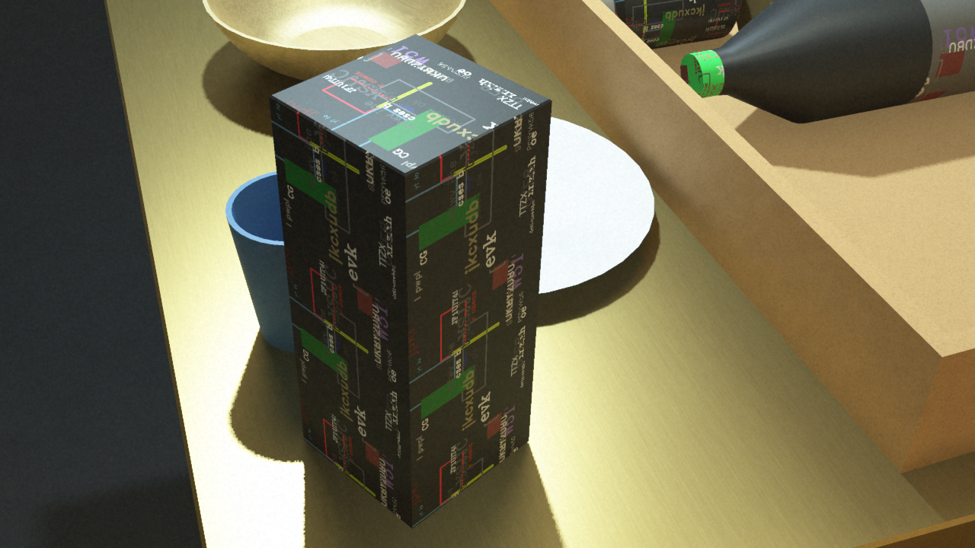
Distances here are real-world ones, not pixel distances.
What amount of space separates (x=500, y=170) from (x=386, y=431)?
129 millimetres

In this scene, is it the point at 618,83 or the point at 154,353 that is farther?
the point at 154,353

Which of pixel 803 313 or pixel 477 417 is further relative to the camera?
pixel 803 313

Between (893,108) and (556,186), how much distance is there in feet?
0.879

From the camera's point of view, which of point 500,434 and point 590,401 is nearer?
point 500,434

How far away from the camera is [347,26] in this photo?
0.906 meters

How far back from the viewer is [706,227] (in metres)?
0.690

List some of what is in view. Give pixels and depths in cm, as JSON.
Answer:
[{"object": "bowl", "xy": [326, 29], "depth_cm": 90.1}]

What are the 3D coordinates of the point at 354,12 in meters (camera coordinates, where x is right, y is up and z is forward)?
(-0.104, 0.205, 0.916)

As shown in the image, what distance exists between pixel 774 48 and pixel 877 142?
0.341ft

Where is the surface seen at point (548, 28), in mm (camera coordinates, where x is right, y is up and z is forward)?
(45, 179, 853)

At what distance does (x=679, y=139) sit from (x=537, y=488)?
0.254m

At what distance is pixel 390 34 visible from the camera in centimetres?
89.6

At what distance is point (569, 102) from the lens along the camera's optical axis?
0.830 metres

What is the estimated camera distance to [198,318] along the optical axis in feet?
2.083

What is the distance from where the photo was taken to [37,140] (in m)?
2.390

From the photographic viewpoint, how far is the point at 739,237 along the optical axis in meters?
0.657

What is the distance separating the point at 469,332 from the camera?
1.590 feet
